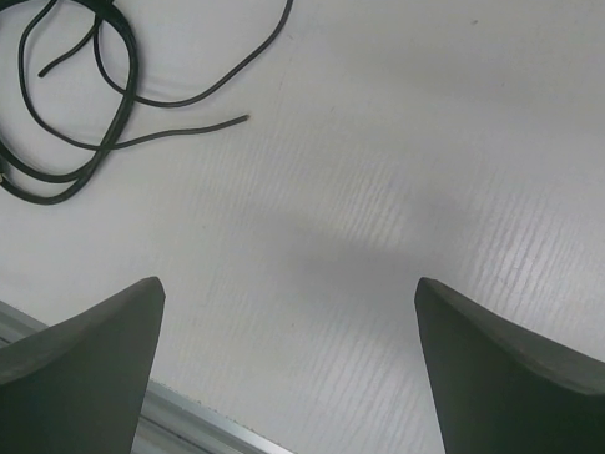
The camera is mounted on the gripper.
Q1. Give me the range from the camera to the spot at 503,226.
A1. 253 millimeters

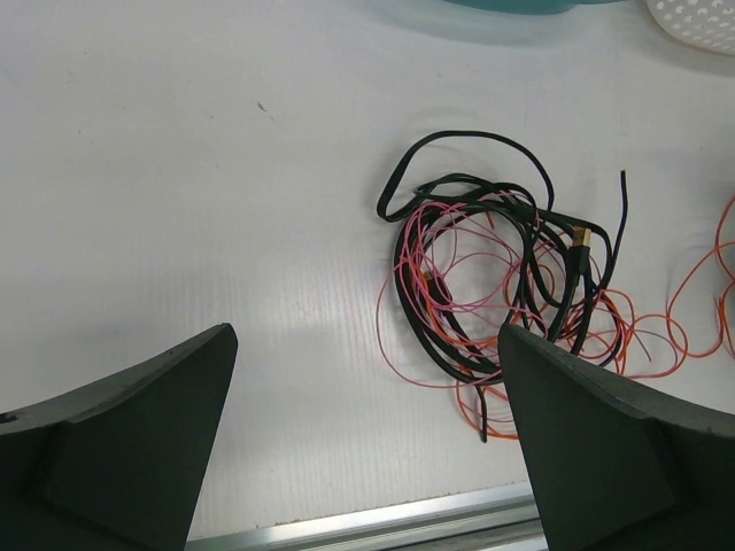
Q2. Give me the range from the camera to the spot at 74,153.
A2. 270 millimeters

